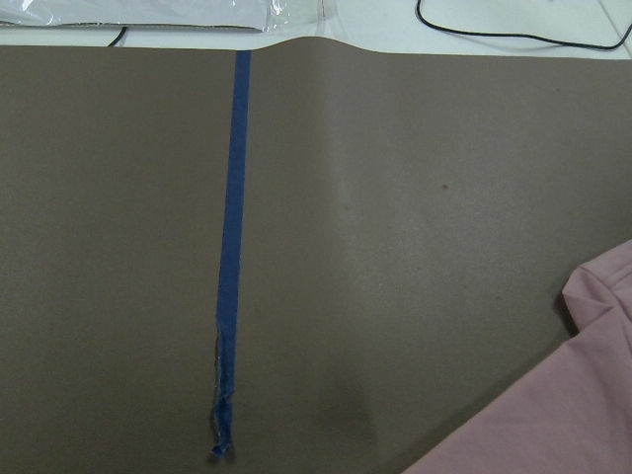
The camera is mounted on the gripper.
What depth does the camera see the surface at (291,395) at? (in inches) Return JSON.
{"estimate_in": 8.1}
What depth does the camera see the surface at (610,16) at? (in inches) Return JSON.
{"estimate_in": 21.3}
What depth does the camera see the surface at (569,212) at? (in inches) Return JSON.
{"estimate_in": 10.4}
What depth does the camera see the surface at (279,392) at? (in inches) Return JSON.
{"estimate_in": 8.1}
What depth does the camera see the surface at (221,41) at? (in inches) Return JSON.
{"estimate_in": 18.8}
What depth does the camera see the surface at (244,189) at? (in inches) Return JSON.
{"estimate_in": 10.2}
